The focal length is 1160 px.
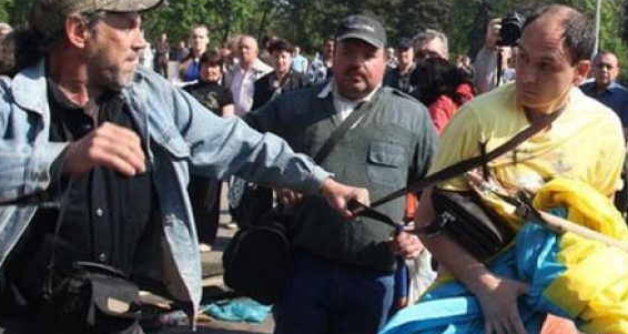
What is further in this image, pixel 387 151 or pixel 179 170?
pixel 387 151

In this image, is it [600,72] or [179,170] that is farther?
[600,72]

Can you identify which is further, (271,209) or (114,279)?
(271,209)

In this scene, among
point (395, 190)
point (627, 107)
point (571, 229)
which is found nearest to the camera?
point (571, 229)

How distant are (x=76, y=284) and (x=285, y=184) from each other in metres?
0.82

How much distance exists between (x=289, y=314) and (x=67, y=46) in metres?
1.81

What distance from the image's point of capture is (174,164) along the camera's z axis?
11.3ft

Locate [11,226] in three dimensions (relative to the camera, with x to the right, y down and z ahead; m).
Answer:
(-0.80, 0.16, 3.06)

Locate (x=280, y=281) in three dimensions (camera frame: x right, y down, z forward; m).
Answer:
(-0.14, 0.47, 4.76)

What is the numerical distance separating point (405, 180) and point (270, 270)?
0.69 m

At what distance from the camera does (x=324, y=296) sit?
470 cm

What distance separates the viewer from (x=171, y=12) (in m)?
56.7

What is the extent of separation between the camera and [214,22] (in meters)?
61.8

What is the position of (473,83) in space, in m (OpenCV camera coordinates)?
(1.08, -0.57, 7.93)

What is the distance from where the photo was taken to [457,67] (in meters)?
7.86

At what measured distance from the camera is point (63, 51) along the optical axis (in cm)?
335

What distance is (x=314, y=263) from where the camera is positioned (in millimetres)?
4747

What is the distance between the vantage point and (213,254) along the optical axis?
10251mm

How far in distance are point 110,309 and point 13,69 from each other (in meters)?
0.75

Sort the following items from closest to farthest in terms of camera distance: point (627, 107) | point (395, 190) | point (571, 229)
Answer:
point (571, 229), point (395, 190), point (627, 107)

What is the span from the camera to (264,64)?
1210 cm

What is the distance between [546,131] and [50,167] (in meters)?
1.61

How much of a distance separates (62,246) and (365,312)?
1.78 metres
